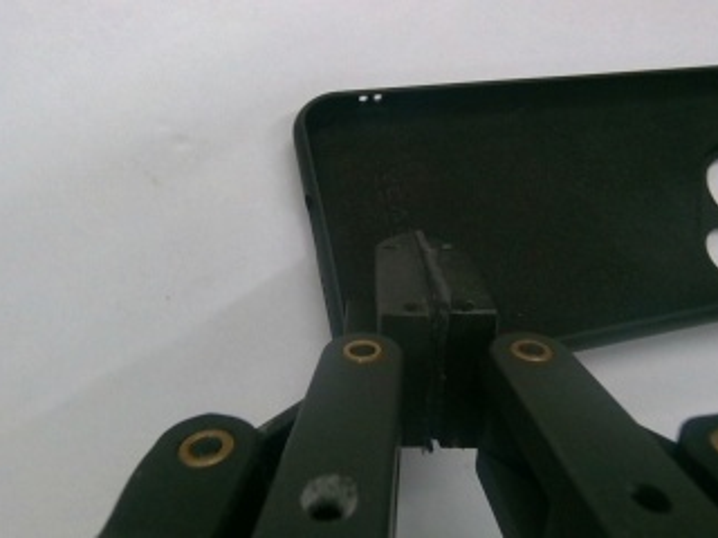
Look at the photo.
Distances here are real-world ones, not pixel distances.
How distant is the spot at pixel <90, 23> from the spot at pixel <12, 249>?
7.6 cm.
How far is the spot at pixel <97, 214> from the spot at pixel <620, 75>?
16.0 cm.
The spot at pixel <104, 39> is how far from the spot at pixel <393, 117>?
8.8 cm.
